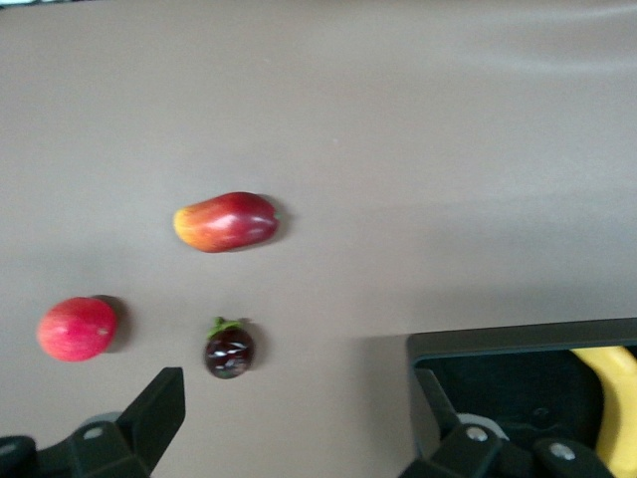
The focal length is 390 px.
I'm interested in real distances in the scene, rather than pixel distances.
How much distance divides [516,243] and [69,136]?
1.877 feet

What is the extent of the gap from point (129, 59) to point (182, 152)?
136 millimetres

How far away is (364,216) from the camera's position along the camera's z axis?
0.464 m

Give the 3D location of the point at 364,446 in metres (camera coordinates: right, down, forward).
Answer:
(0.054, 0.254, 0.480)

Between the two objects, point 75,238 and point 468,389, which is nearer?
point 468,389

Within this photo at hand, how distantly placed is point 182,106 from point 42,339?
1.049ft

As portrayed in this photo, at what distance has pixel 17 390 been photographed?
1.706 feet

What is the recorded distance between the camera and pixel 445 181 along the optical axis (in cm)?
45.3

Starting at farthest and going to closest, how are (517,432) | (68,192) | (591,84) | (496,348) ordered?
1. (68,192)
2. (517,432)
3. (591,84)
4. (496,348)

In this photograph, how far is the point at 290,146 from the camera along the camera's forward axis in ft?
1.534

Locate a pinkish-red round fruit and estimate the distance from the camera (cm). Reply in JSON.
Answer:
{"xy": [77, 328], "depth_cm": 43.7}

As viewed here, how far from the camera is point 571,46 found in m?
0.433

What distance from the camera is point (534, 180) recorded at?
44.4 centimetres

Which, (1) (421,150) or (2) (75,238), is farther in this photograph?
(2) (75,238)

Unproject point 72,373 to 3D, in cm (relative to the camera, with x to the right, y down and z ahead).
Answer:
(-33.4, 17.5, 51.2)

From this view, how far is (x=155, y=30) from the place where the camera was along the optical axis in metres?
0.475

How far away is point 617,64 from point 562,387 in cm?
37.6

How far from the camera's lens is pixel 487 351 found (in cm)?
37.3
